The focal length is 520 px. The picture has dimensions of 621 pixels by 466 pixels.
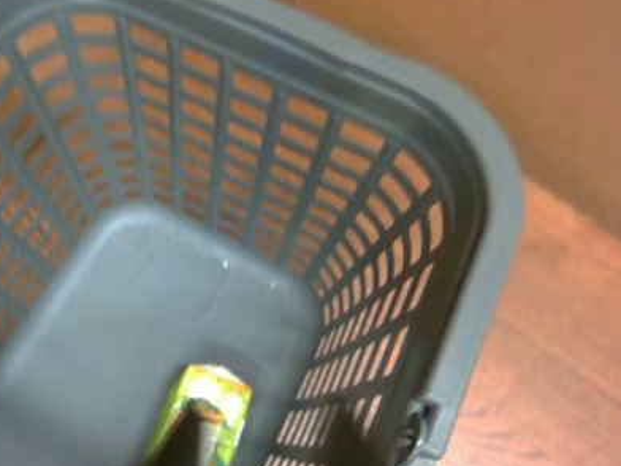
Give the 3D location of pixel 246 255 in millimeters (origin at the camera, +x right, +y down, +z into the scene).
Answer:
(-60, 21, 471)

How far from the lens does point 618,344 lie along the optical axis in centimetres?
54.5

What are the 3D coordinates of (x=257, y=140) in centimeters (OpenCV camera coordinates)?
(-3.8, -6.4, 35.8)

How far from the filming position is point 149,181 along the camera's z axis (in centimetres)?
43.3

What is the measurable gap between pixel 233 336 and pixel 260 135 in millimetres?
195

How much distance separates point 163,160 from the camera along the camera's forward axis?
401 millimetres

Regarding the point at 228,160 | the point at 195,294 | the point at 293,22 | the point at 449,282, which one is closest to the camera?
the point at 449,282

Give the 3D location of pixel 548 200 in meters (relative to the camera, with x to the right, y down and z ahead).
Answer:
(0.264, -0.036, 0.604)

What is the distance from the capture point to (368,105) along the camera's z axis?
0.278 m

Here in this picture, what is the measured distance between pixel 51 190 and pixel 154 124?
3.66 inches

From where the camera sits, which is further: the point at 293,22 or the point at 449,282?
the point at 293,22

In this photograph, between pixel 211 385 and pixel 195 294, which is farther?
pixel 195 294

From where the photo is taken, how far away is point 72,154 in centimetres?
36.6

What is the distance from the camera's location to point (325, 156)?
320 millimetres

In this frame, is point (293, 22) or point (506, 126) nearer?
point (293, 22)

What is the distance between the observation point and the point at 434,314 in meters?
0.233

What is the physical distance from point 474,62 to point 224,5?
39.2 cm

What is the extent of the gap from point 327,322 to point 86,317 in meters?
0.208

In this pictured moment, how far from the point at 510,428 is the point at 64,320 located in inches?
16.30

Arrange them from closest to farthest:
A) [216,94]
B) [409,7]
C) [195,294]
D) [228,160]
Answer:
1. [216,94]
2. [228,160]
3. [195,294]
4. [409,7]

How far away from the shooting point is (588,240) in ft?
1.939

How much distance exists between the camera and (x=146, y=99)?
34.4 centimetres

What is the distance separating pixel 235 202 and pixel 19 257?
16.9 cm
